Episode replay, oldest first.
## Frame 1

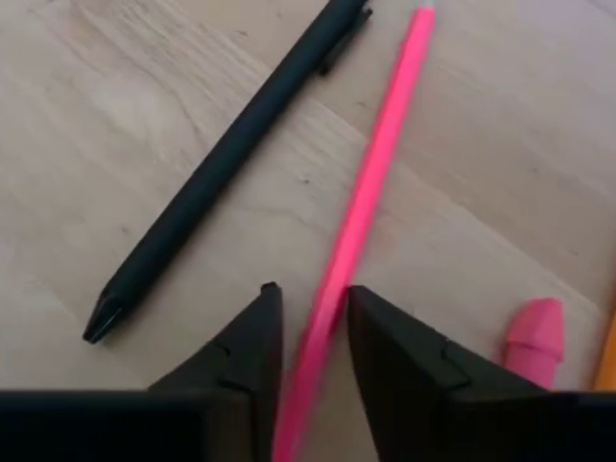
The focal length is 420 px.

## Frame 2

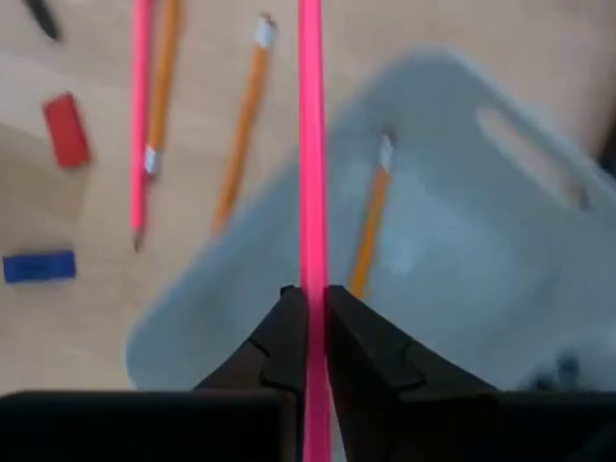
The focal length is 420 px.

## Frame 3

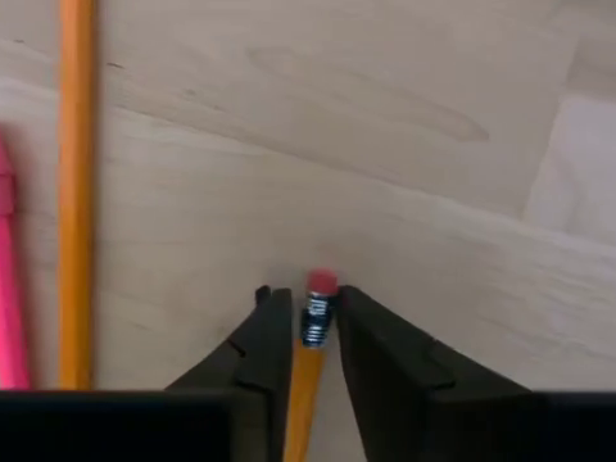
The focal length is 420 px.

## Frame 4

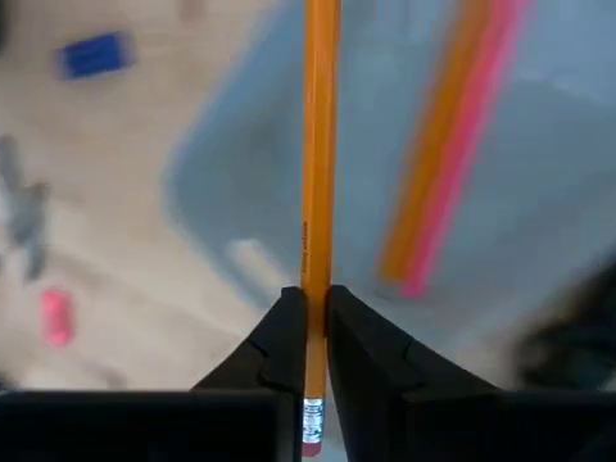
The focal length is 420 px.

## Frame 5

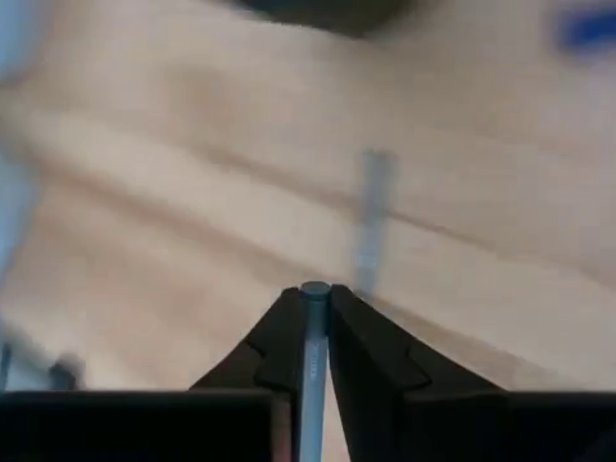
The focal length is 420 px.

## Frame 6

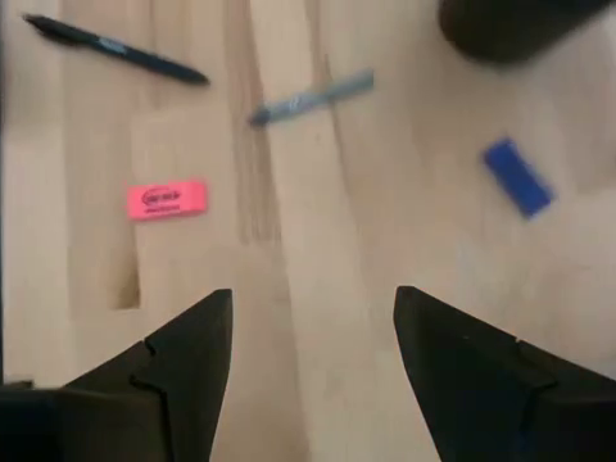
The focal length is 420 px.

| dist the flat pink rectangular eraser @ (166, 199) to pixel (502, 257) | 21.3 cm. |
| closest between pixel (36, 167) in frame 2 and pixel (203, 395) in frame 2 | Pixel (203, 395) in frame 2. |
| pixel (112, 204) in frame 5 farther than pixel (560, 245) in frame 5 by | 11.1 cm. |
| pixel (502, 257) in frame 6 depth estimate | 26.5 cm. |
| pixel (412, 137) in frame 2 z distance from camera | 24.3 cm. |
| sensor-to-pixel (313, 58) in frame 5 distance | 23.7 cm. |
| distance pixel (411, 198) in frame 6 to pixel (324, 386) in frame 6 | 12.8 cm. |
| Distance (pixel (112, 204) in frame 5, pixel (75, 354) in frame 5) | 14.1 cm. |
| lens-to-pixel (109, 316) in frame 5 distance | 32.0 cm. |
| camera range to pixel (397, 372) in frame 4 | 6.4 cm. |
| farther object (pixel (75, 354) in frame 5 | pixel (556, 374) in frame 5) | Pixel (75, 354) in frame 5. |
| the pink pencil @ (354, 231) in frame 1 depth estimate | 9.0 cm. |
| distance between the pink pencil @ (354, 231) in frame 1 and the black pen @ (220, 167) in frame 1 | 3.2 cm. |
